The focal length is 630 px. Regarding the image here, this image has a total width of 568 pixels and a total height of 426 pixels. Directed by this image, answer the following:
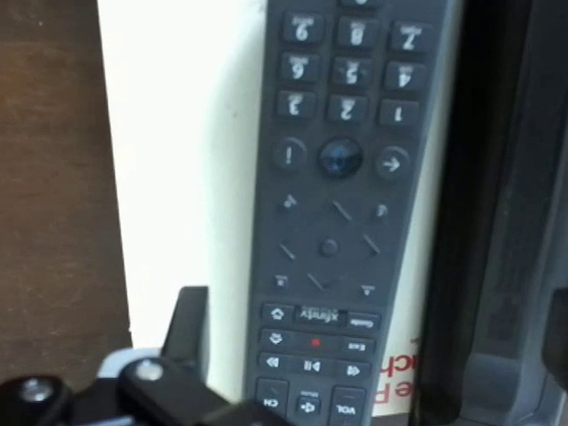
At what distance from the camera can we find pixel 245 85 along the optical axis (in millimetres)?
185

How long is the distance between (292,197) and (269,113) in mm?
24

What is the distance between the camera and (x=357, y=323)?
0.191 meters

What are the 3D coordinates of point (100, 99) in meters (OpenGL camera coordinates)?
(-0.054, 0.033, -0.184)

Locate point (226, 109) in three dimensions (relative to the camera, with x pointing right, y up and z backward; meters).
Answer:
(-0.017, 0.031, -0.187)

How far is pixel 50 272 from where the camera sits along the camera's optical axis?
0.201 meters

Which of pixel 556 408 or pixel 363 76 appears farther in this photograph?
pixel 556 408

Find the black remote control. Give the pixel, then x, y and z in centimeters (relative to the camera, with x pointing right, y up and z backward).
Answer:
(338,248), at (1.6, -1.0, -18.1)

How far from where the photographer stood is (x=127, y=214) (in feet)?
0.640

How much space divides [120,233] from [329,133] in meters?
0.077

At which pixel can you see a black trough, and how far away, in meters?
[517,207], 0.180 meters

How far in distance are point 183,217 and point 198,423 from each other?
0.111 m

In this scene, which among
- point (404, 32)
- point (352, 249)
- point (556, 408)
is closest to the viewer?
point (404, 32)

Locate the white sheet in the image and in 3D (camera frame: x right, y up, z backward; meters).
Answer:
(175, 138), at (-0.033, 0.022, -0.188)

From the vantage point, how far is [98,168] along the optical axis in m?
0.191

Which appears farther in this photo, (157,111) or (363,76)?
(157,111)

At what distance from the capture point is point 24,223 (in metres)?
0.193

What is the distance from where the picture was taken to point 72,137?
18.6cm

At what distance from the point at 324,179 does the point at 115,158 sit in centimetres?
6.4

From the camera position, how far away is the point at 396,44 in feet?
0.520
